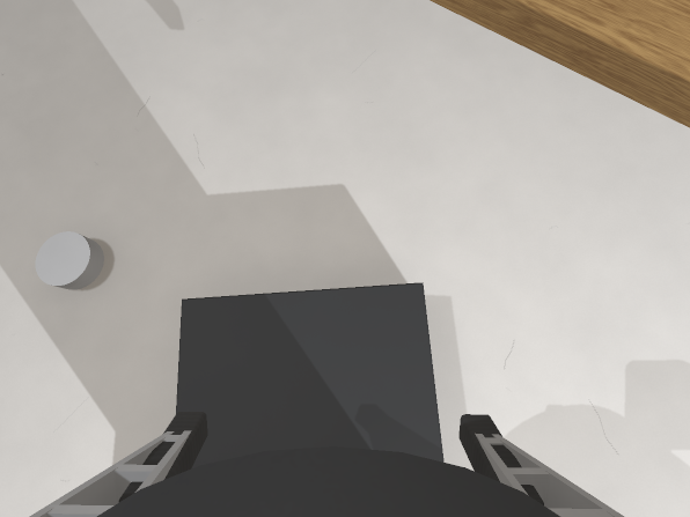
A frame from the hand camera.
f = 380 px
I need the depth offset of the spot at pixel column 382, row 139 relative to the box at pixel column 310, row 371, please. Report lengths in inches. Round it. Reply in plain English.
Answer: The depth of the spot at pixel column 382, row 139 exceeds that of the box at pixel column 310, row 371 by 3 inches.
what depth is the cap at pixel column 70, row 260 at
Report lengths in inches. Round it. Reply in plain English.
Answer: Measured from the camera, the cap at pixel column 70, row 260 is 9 inches away.
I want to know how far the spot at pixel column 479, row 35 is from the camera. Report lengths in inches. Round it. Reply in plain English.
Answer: The spot at pixel column 479, row 35 has a depth from the camera of 11 inches.
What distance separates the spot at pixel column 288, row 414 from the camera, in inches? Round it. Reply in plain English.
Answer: The distance from the camera to the spot at pixel column 288, row 414 is 7 inches.
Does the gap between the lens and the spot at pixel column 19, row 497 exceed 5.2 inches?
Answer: Yes.
